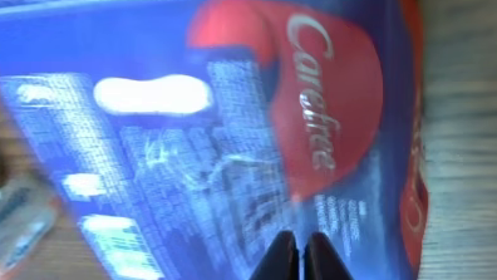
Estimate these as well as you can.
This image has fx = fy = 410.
**Question:** Robot, how far up or down in your own frame do you need to shift to line up with the purple pack in cm? Reply in plain English.
**Answer:** Jog 4.3 cm up.

**Question:** I need the approach-axis distance from the fingertips to the purple pack. Give it in cm. Reply in plain English.
**Answer:** That'd be 1.8 cm.

**Question:** How far left or right should I steer the arm to line up with the purple pack in cm? Reply in plain English.
**Answer:** 2.2 cm to the left, approximately.

